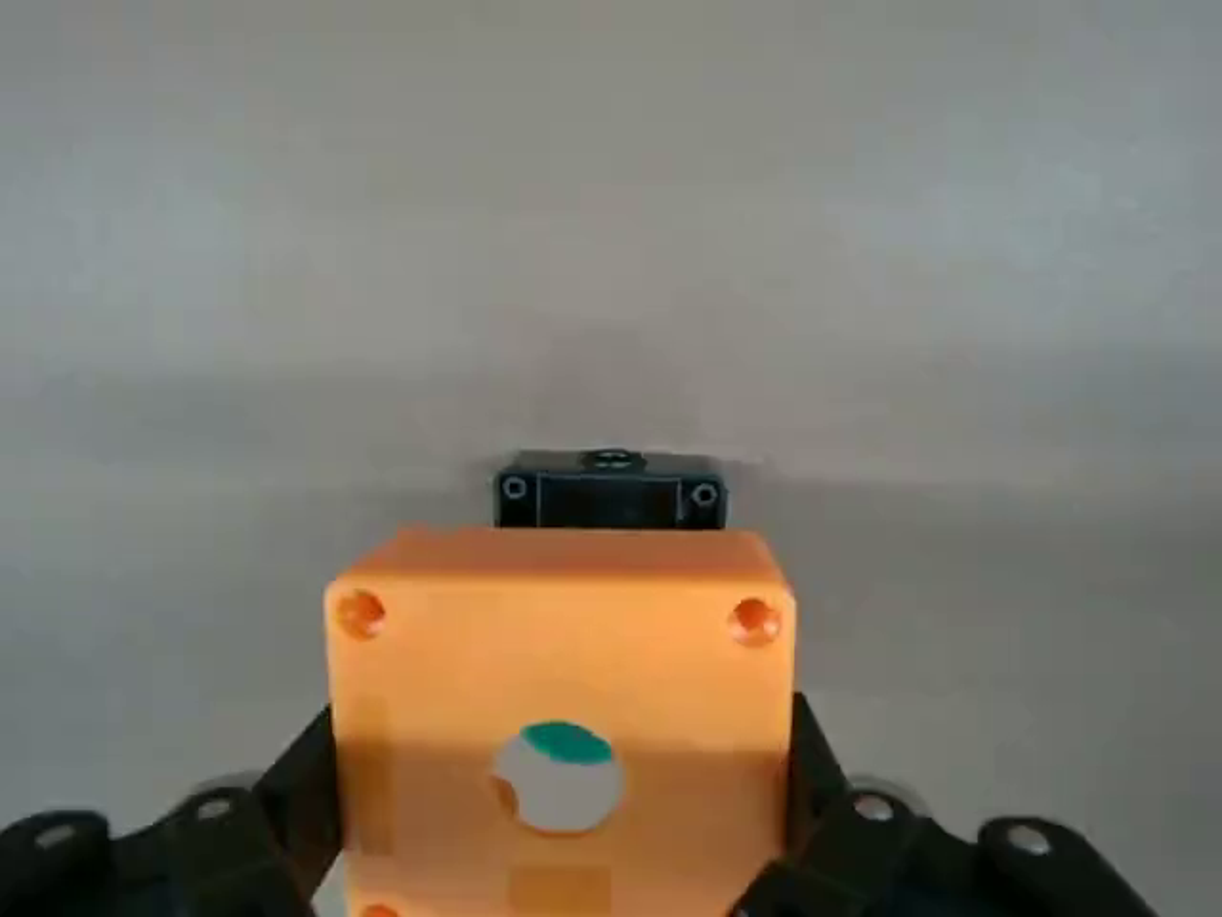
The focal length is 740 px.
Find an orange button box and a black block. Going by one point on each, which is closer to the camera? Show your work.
Orange button box: at (558, 719), depth ≈ 12.0 cm
Black block: at (610, 491), depth ≈ 22.0 cm
Compare the depths: 12.0 < 22.0
Closer to the camera: orange button box
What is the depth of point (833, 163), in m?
0.229
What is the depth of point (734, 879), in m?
0.122
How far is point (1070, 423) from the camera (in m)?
0.241
